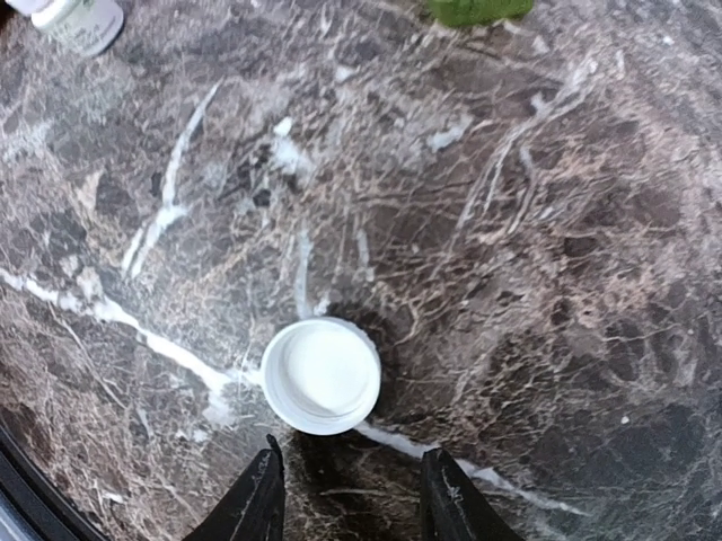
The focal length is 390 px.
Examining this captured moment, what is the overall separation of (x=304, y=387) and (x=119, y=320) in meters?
0.070

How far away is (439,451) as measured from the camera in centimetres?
9.1

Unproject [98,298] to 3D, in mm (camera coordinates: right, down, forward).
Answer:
(-89, 9, 116)

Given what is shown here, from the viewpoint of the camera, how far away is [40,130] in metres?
0.127

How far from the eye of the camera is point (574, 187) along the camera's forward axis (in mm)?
97

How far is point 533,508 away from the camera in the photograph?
0.094 metres

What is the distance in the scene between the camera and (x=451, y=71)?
10.4 cm

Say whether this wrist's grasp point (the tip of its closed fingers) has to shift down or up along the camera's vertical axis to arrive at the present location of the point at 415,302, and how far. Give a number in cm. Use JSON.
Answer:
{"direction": "up", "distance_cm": 4.4}

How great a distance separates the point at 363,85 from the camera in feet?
0.352

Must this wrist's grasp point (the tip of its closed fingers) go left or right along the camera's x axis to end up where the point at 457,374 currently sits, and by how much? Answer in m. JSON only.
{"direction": "right", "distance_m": 0.029}

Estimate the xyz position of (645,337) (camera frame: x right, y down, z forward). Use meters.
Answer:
(0.089, 0.020, 0.092)

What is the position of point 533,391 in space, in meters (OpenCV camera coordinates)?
(0.051, 0.034, 0.096)

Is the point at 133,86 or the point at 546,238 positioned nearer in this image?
the point at 546,238

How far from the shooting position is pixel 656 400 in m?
0.090

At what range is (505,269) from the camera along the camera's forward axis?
9.9 centimetres

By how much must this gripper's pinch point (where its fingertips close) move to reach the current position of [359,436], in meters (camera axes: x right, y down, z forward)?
(0.002, -0.005, 0.009)

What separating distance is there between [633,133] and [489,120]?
50 millimetres

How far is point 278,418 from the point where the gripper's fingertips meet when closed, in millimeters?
26

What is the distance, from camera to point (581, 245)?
0.096 meters

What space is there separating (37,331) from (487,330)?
16.6cm

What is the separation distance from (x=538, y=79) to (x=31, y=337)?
0.211m

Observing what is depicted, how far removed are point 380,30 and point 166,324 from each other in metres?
0.116

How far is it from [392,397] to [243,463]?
0.168 feet
